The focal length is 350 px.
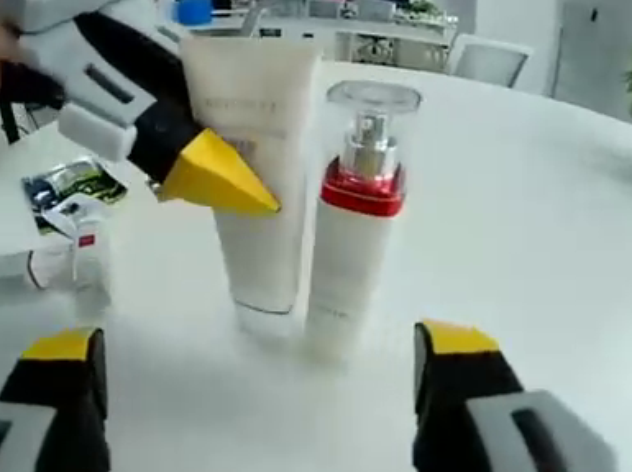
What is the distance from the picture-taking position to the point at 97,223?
26.5 centimetres

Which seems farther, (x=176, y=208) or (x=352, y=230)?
(x=176, y=208)

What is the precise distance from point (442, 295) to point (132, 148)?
0.25 metres

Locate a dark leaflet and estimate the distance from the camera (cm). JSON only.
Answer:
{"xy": [66, 186], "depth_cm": 35.1}

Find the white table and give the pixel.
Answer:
(558, 261)

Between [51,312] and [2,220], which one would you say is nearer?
[51,312]

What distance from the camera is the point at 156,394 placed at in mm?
185

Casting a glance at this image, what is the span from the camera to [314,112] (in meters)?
0.13

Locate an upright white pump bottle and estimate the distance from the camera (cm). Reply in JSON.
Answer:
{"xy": [353, 220], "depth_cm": 15.0}

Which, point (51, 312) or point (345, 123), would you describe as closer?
point (345, 123)

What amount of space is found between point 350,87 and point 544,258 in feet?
0.96

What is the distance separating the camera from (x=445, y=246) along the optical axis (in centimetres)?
31.7

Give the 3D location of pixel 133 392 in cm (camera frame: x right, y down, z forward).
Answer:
(-10.9, 10.5, 18.2)

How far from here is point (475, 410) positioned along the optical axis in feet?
0.20

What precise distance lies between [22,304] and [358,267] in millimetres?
272

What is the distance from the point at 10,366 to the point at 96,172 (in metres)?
0.29

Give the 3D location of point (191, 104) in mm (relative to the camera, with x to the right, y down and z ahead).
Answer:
(-53, -57, 134)

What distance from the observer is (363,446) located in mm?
173

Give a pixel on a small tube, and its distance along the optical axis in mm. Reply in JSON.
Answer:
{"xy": [41, 267], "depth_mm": 219}

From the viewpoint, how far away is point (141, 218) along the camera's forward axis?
32.2 cm

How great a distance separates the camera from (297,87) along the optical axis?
0.12 m

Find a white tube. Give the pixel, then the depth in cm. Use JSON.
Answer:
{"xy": [266, 254], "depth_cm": 17.6}
